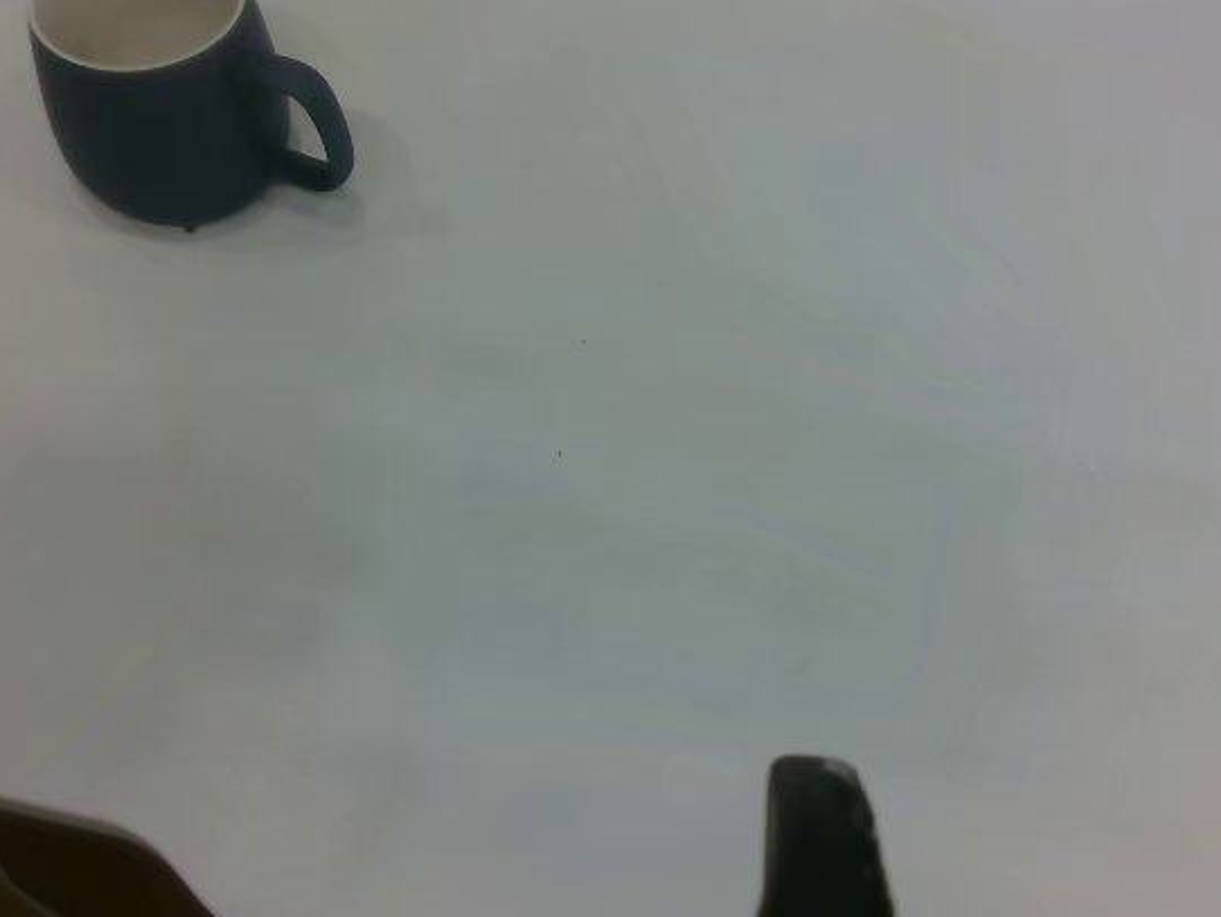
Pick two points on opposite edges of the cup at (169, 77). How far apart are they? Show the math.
Physical size ≈ 9.3 cm
Edges: (46, 113), (273, 47)
Size in pixels = √((273 - 46)² + (113 - 47)²) = 236 px
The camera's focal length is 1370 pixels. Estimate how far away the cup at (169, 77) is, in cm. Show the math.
Depth = focal length × physical size / size in pixels = 1370 × 9.3 / 236 = 54.0 cm
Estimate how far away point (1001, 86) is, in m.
0.632
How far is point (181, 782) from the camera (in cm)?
46.5
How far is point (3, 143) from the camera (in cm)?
60.0
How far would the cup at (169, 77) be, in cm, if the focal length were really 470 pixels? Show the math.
Depth = focal length × physical size / size in pixels = 470 × 9.3 / 236 = 18.5 cm
